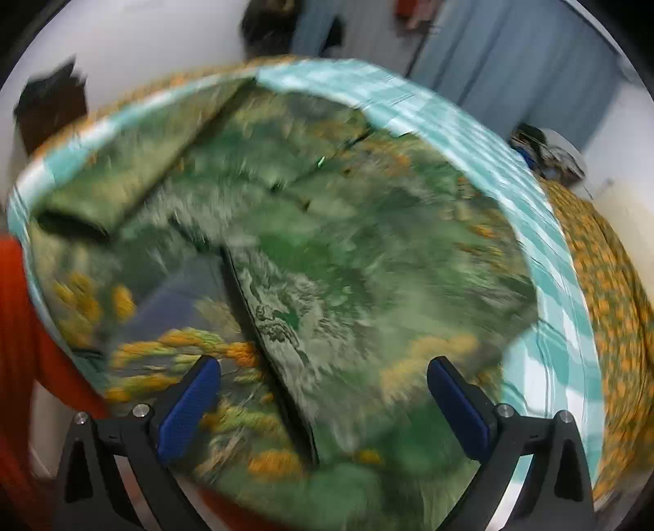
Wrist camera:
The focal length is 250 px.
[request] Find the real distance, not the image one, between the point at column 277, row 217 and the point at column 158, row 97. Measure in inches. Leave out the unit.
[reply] 22.4
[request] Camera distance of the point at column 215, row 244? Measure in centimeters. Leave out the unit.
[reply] 18.3
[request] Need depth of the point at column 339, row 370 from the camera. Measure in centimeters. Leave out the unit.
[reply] 13.2
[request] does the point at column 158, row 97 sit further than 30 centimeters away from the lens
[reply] yes
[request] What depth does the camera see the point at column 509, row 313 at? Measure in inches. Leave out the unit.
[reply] 7.1
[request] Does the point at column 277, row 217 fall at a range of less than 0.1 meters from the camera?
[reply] no
